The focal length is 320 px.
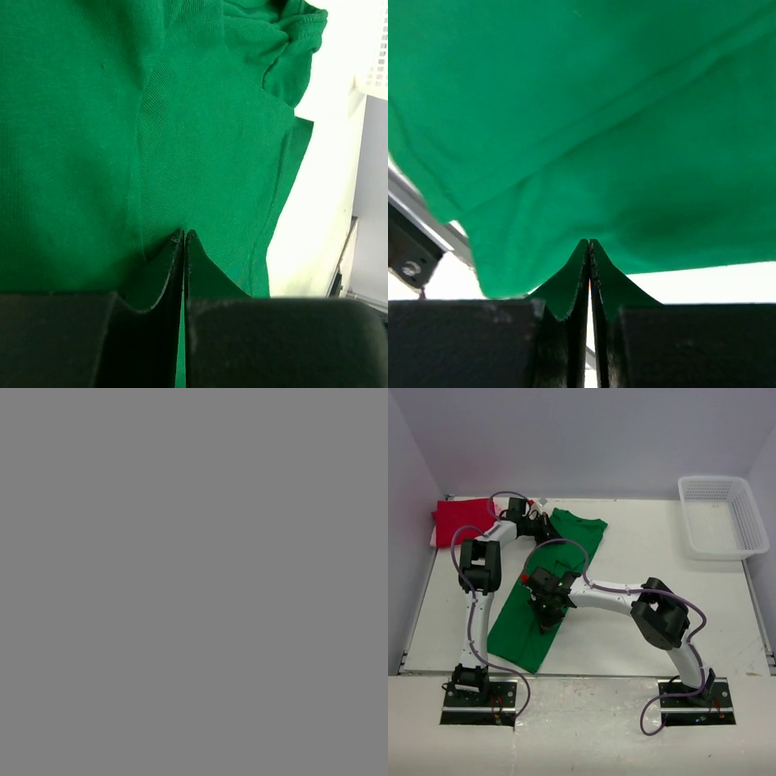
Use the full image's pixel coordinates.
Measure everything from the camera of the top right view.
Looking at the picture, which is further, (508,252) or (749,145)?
(508,252)

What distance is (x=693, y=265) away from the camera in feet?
0.511

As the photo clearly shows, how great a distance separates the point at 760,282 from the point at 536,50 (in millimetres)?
148

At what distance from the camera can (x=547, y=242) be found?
186mm

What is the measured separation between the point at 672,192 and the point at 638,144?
27mm

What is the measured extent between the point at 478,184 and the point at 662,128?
112 millimetres

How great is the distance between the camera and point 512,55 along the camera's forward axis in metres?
0.141

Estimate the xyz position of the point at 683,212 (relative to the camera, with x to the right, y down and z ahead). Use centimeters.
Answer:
(4.7, 0.8, 14.4)

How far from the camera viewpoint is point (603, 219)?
6.53 inches

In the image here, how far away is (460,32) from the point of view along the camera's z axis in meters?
0.146

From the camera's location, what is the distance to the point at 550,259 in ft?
0.627

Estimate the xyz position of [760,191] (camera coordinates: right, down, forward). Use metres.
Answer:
(0.072, -0.001, 0.124)

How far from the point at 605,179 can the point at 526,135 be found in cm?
4.5

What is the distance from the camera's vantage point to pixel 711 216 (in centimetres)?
13.9

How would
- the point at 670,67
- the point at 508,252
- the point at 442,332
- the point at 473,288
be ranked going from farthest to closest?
the point at 473,288
the point at 508,252
the point at 670,67
the point at 442,332

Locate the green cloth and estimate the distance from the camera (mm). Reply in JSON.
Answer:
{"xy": [635, 121], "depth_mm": 133}

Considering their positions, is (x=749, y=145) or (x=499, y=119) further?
(x=499, y=119)

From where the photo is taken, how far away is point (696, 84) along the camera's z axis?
11.2 centimetres
